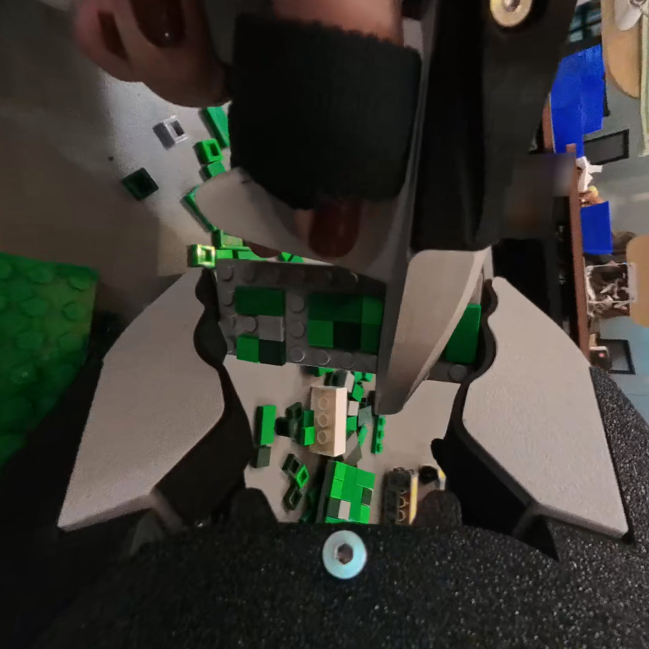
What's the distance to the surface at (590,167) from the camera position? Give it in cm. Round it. 151
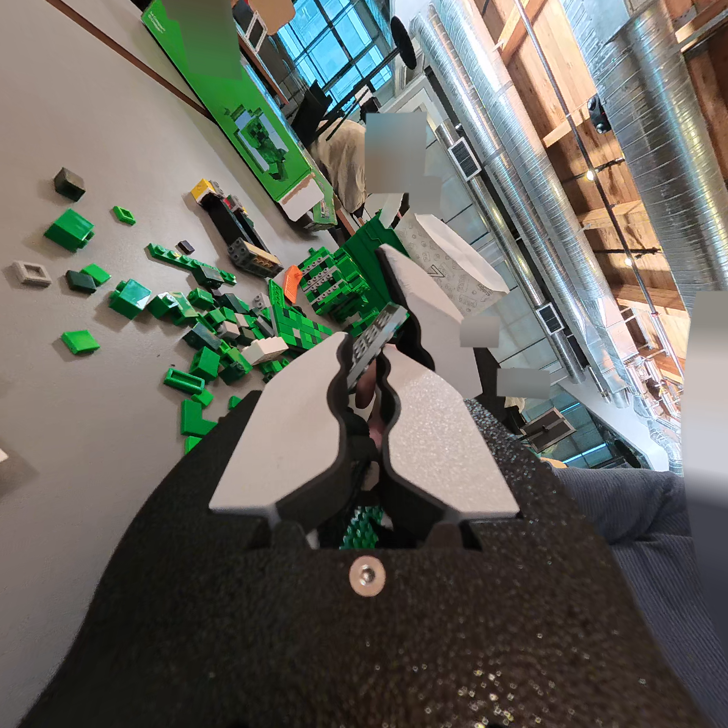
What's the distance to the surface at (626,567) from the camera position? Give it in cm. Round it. 30
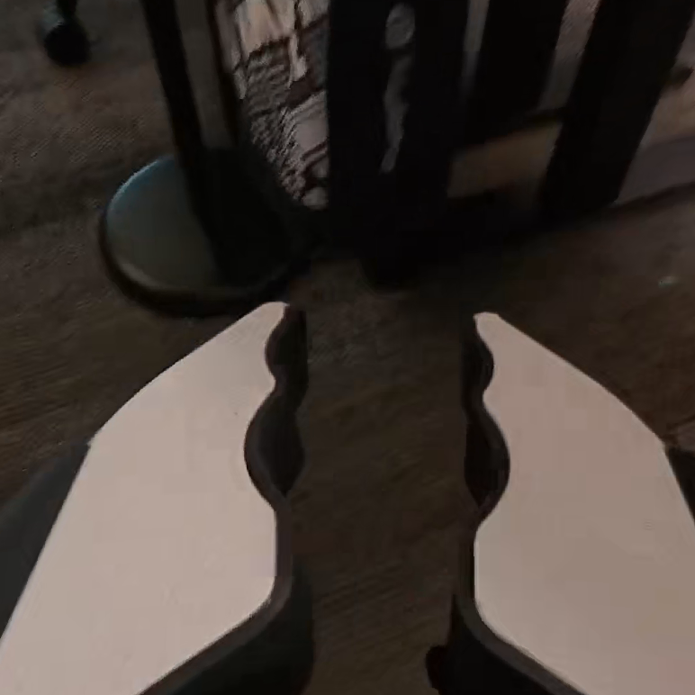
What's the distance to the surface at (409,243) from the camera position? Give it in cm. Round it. 77
